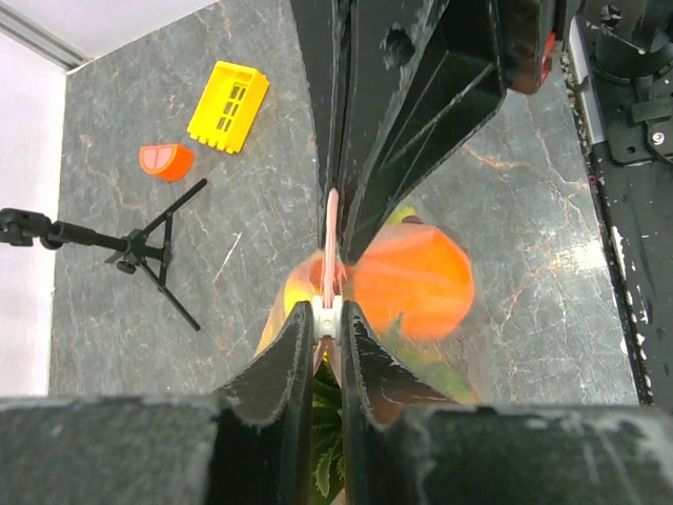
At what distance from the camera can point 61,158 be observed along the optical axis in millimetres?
707

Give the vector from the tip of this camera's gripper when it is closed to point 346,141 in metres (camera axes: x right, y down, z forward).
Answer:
(0.006, -0.051, -0.019)

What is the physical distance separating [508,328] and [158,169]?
0.449m

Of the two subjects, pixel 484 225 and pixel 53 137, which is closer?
pixel 484 225

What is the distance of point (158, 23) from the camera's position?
0.703 m

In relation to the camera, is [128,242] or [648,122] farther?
[128,242]

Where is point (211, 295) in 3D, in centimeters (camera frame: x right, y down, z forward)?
(-14.9, 5.1, 54.2)

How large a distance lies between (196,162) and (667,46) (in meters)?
0.503

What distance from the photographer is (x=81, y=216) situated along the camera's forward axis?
0.662m

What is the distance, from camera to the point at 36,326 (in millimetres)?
649

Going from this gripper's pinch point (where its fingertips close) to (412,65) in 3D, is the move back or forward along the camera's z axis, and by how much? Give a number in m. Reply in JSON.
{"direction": "back", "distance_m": 0.042}

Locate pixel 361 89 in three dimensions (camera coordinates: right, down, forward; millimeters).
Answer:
(6, -42, 118)

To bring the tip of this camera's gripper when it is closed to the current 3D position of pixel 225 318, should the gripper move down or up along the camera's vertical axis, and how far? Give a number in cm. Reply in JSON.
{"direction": "down", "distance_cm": 5.7}

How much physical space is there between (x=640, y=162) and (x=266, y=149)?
0.384m

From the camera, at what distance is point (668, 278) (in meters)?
0.365

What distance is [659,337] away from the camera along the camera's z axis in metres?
0.360

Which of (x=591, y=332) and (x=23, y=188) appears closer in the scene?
(x=591, y=332)

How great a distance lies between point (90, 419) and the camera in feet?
0.108

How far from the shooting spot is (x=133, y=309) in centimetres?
58.8

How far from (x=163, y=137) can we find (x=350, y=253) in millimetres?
554

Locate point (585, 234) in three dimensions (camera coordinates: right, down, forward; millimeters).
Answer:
(217, -16, 396)

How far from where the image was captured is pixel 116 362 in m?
0.584

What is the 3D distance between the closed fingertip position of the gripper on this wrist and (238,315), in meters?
0.392

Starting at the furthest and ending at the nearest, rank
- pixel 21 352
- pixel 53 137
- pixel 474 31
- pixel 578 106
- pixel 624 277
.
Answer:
pixel 53 137, pixel 21 352, pixel 578 106, pixel 624 277, pixel 474 31

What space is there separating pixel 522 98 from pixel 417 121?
1.160 feet

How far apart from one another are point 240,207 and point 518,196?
31.2 cm

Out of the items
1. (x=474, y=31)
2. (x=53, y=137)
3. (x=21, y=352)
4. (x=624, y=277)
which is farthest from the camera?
(x=53, y=137)
